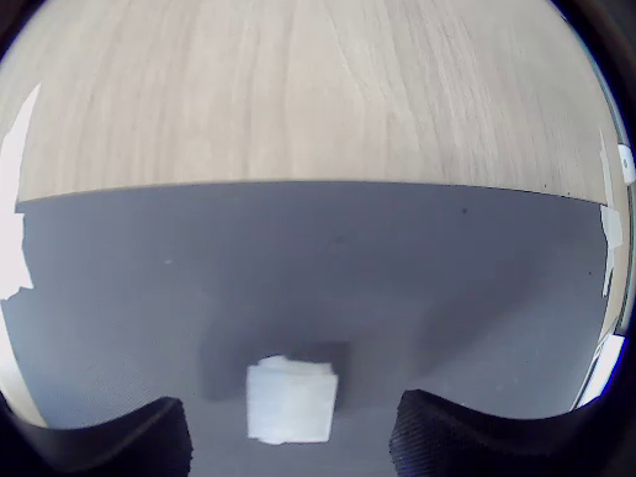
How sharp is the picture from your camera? The image is rather soft and blurry, with little fine detail.
How much distance separates the camera from the point at 94,202 in inches? Leave out the unit. 3.4
Does the spot at 292,401 lie beyond 7in of the camera? True or false? False
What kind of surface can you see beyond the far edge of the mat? A light wood-grain surface
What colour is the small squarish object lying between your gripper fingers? White
Is the point at 536,176 more distant from the camera than 2in? True or false? True
